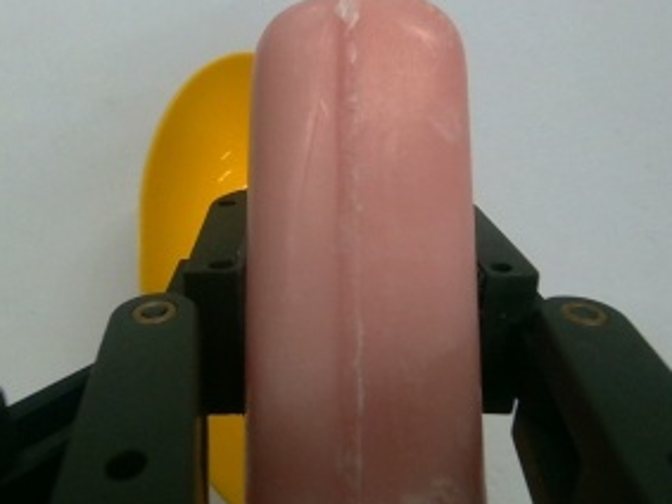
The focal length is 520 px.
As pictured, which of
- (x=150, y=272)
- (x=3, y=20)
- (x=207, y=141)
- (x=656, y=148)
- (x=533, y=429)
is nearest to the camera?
(x=533, y=429)

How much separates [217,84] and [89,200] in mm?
74

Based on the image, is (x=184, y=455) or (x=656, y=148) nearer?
(x=184, y=455)

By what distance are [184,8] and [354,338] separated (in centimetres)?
19.0

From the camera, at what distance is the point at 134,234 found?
0.181 metres

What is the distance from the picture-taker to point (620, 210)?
20.7 cm

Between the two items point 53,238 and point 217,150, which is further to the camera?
point 53,238

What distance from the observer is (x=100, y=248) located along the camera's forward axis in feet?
0.586

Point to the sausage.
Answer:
(357, 257)

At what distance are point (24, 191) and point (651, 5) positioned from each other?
275mm

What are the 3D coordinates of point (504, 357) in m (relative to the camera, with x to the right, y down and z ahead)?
(0.027, 0.017, 0.084)

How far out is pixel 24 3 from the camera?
19.8 cm

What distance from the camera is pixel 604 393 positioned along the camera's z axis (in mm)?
63

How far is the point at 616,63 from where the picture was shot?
0.225 meters

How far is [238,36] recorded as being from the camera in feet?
0.677

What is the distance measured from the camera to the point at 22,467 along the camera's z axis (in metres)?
0.061

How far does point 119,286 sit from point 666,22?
256 millimetres

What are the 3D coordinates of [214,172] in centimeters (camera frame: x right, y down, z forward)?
(-3.6, -2.4, 15.3)
